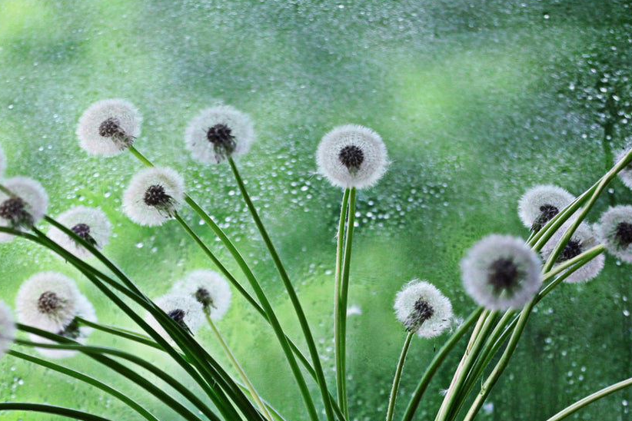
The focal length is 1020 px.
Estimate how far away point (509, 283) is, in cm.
53.6
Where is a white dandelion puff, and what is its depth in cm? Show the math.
Position in the image: (501, 272)
Opposite edges: (459, 266), (543, 277)
Apparent size = √((543 − 459)² + (277 − 266)²) = 85 px
Physical size ≈ 4.5 cm
Distance from the camera = focal length × physical size / apparent size = 1020 × 4.5 / 85 = 54.0 cm
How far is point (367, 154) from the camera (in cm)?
69.4
